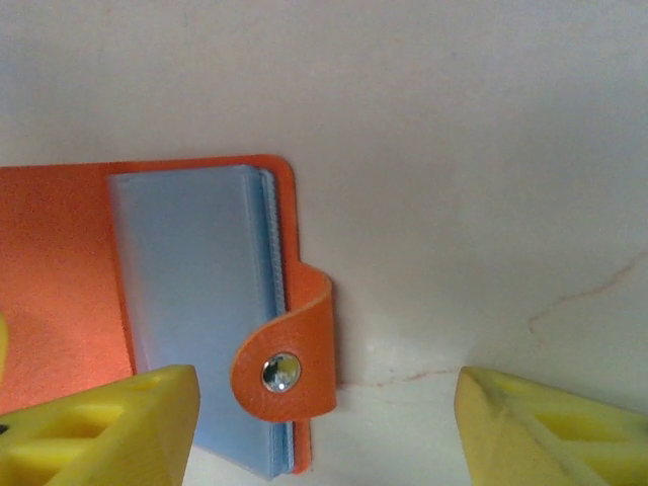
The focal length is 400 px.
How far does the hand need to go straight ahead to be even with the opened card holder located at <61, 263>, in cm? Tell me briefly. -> Approximately 4.7 cm.
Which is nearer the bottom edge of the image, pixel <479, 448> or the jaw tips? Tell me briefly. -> Pixel <479, 448> is closer to the bottom edge than the jaw tips.
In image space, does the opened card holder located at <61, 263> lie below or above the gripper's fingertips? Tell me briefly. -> In the photo, the opened card holder located at <61, 263> is above the gripper's fingertips.
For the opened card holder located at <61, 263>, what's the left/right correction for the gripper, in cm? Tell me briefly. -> Something like 9.0 cm to the left.
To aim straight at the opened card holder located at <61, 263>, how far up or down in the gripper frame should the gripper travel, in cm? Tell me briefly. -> A correction of 0.6 cm up.
